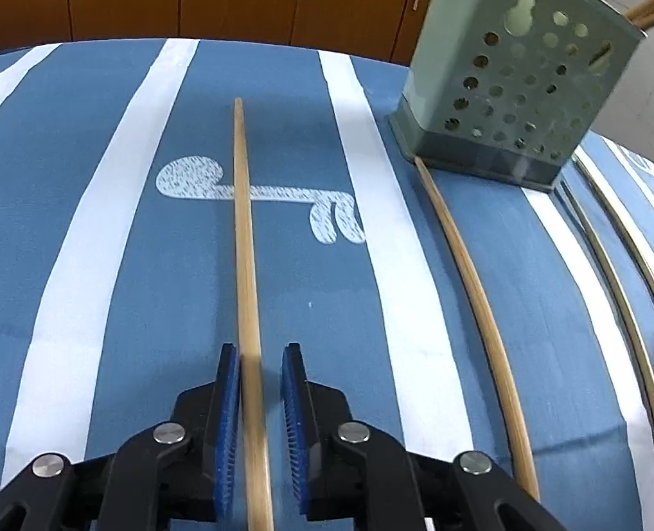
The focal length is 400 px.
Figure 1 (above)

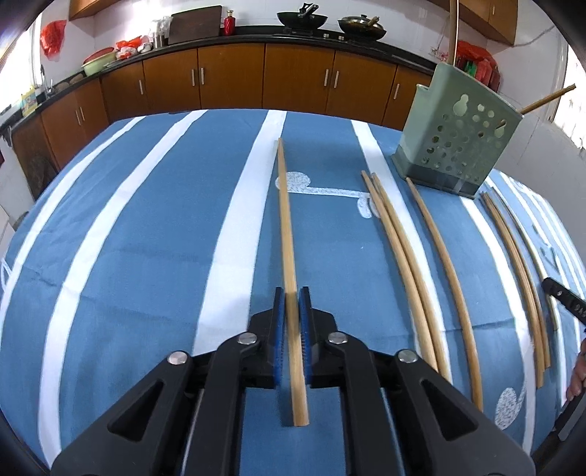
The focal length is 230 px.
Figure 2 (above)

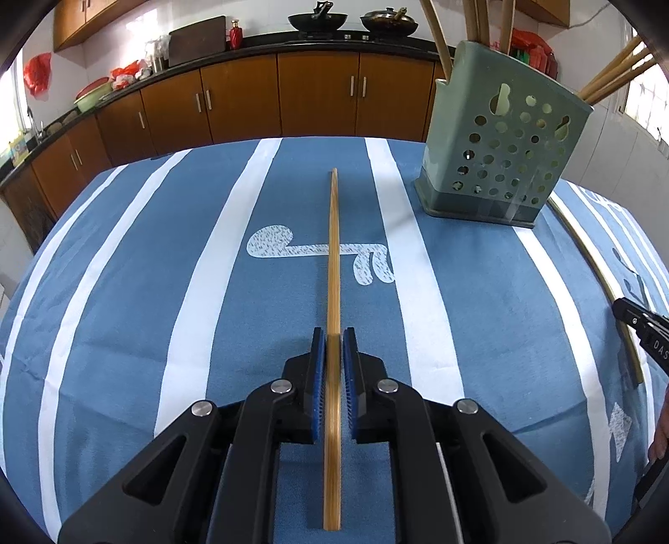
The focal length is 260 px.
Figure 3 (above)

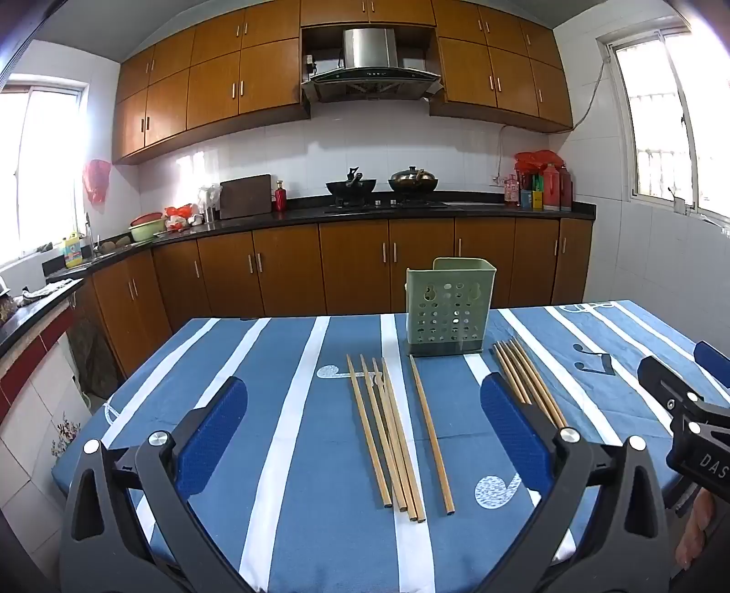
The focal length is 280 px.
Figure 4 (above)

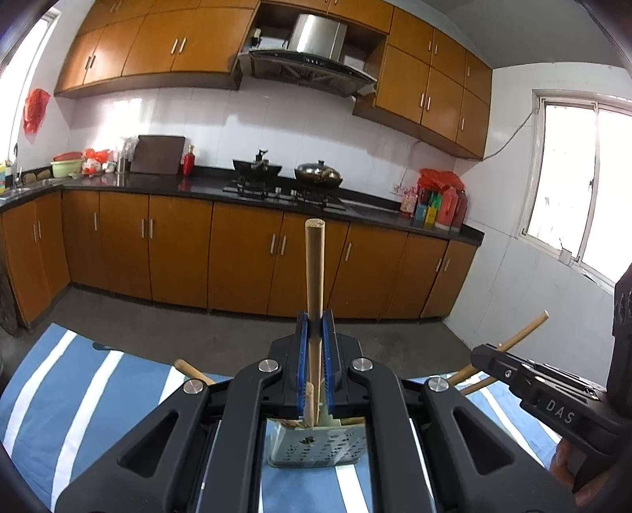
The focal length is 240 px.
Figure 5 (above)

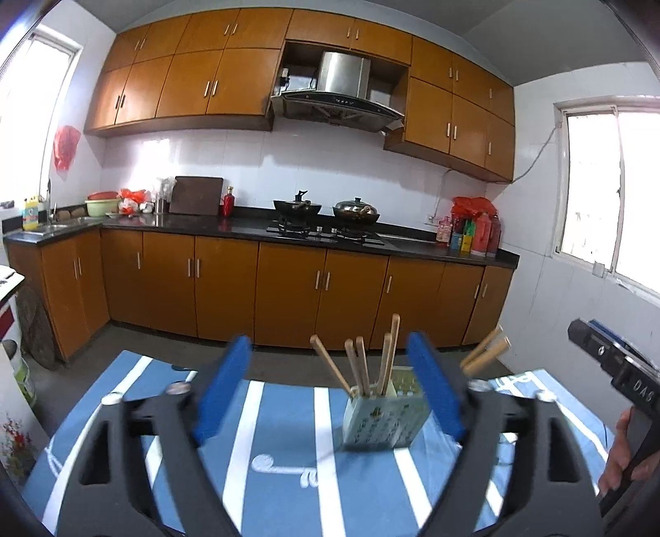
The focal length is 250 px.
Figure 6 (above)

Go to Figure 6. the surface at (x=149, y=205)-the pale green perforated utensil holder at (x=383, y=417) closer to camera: the pale green perforated utensil holder at (x=383, y=417)
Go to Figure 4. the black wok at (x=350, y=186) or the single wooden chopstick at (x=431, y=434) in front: the single wooden chopstick
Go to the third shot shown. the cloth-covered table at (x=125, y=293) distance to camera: 14.1 centimeters
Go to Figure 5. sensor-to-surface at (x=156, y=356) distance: 96.1 centimeters
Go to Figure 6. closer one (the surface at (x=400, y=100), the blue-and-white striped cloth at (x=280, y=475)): the blue-and-white striped cloth at (x=280, y=475)
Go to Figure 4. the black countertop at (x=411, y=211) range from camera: 145.2 centimeters
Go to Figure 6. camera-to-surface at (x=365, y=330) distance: 159.9 centimeters
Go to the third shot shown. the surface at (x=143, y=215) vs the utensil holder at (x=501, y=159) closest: the utensil holder at (x=501, y=159)
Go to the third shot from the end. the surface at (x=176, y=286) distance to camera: 151.4 centimeters
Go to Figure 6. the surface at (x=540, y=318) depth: 134.7 centimeters
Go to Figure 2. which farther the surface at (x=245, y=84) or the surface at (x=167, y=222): the surface at (x=245, y=84)
